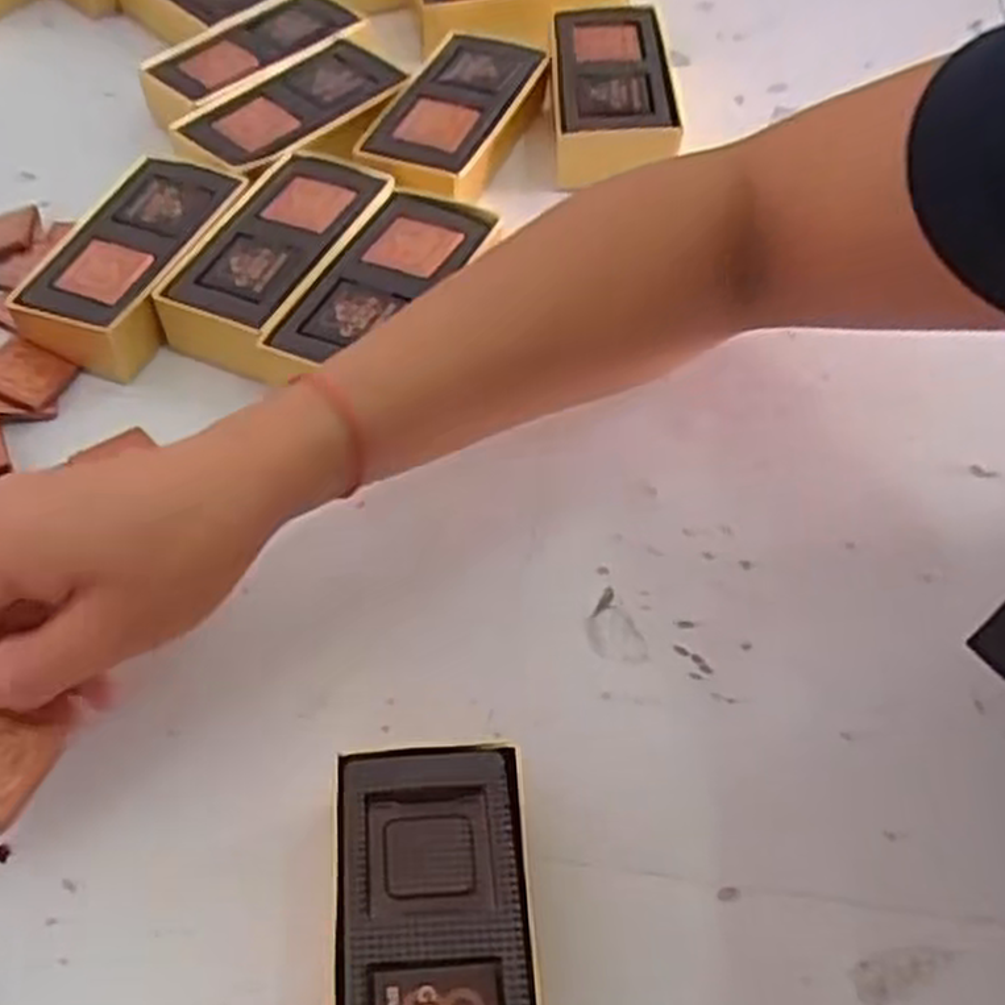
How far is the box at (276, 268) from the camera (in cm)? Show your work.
Edges: (331, 159), (193, 358)
Physical size ≈ 10.8 cm
Size in pixels = √((331 − 193)² + (358 − 159)²) = 242 px
Focal length ≈ 1020 px
Depth = focal length × physical size ÷ size in pixels = 1020 × 10.8 ÷ 242 = 45.5 cm
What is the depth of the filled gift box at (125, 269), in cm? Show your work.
Edges: (174, 158), (66, 361)
Physical size ≈ 10.4 cm
Size in pixels = √((174 − 66)² + (361 − 158)²) = 230 px
Depth = focal length × physical size ÷ size in pixels = 1020 × 10.4 ÷ 230 = 46.1 cm
